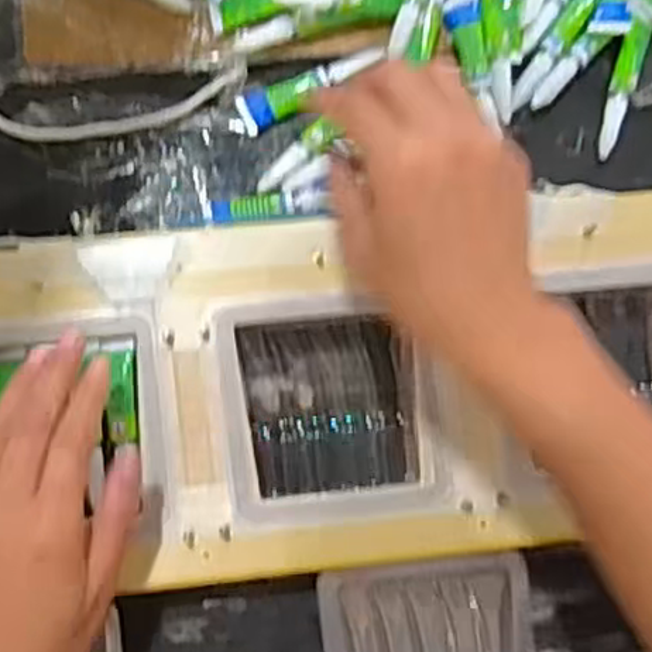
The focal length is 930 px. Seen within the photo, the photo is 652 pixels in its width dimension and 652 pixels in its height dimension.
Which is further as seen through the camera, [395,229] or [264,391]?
[264,391]

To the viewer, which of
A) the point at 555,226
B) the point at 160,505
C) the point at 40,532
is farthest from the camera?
the point at 555,226

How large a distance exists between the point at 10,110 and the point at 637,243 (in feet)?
1.08

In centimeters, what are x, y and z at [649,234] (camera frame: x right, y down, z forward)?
(16.2, -4.5, 48.3)

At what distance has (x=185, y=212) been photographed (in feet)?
1.61

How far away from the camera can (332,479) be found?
0.46 metres

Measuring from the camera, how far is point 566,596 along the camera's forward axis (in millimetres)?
492

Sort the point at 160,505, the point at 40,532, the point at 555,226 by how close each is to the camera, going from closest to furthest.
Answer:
the point at 40,532 < the point at 160,505 < the point at 555,226

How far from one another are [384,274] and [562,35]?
217 mm

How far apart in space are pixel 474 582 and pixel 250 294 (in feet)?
0.60

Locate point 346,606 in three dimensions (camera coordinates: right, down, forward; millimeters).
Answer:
(10, 140, 456)

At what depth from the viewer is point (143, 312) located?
17.54 inches

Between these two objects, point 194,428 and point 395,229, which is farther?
point 194,428

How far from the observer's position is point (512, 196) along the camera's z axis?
0.38 m

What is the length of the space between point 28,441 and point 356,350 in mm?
166

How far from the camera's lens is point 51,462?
1.227ft

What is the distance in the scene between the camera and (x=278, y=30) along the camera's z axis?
0.49m

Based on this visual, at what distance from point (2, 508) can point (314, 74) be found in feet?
0.91

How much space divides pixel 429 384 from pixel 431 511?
6.2 centimetres

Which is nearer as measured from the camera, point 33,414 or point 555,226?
point 33,414

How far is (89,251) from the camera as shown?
0.45 meters

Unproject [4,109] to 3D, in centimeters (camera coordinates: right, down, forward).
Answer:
(-16.8, -11.2, 48.6)

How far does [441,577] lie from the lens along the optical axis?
464mm
